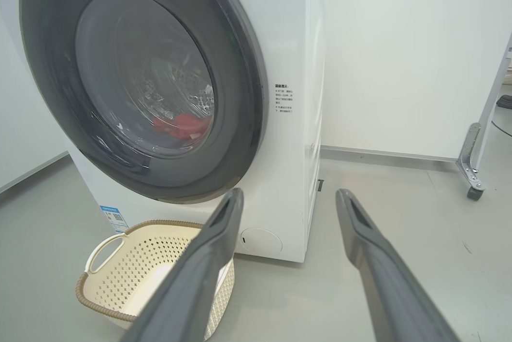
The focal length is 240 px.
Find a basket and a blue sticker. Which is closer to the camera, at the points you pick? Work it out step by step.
Basket: at (116, 288), depth ≈ 49.8 cm
Blue sticker: at (116, 219), depth ≈ 63.3 cm
Comparison: 49.8 < 63.3
Answer: basket
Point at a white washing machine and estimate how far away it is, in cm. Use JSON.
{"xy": [180, 80], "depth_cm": 44.7}
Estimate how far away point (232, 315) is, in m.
0.500
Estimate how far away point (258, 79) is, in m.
0.341
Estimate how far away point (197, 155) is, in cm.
44.4
